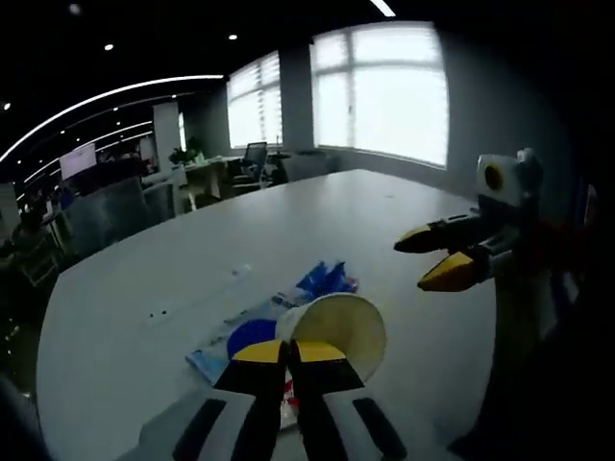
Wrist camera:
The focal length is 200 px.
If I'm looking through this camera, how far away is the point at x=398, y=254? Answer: Around 52 cm
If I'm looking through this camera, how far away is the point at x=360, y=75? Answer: Around 155 cm
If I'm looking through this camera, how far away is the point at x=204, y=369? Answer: Around 26 cm
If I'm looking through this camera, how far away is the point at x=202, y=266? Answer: Around 51 cm
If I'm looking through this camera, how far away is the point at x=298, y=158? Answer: Around 210 cm
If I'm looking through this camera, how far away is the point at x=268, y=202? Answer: Around 90 cm
